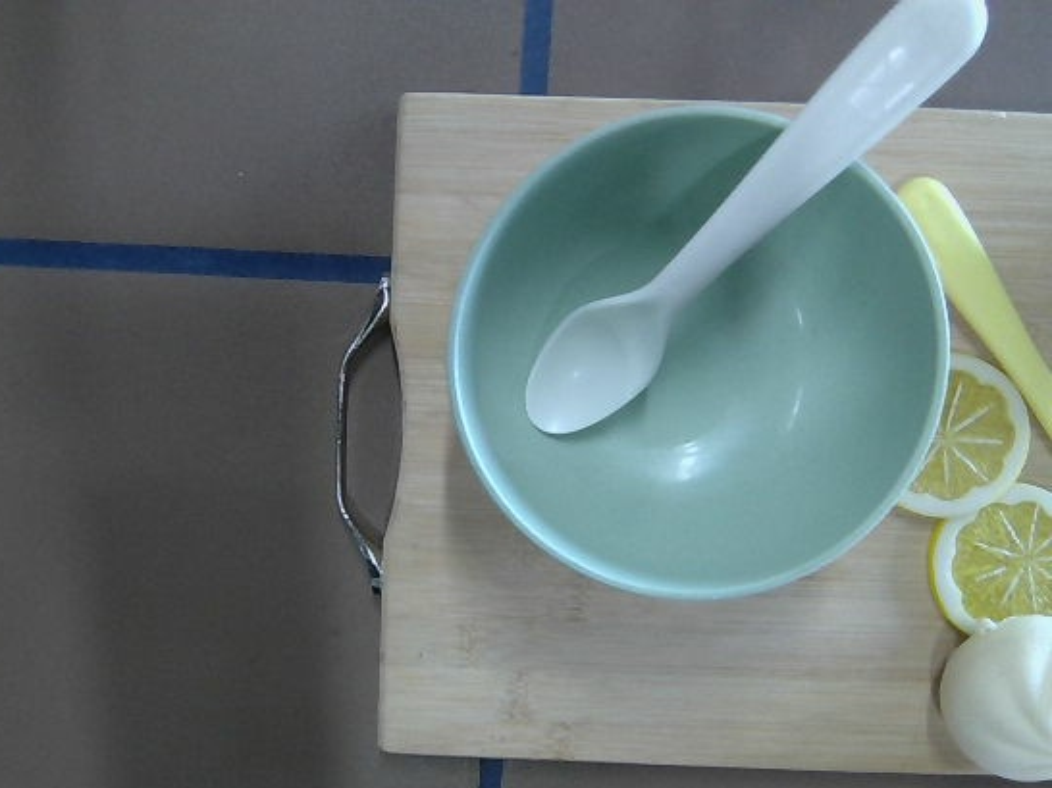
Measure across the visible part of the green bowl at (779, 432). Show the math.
Actual span ≈ 13.5 cm
Edges: (486, 234), (913, 478)
Span in pixels = √((913 - 486)² + (478 - 234)²) = 492 px
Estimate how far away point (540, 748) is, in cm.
33.1
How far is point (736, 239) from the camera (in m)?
0.251
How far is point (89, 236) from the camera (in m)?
0.333
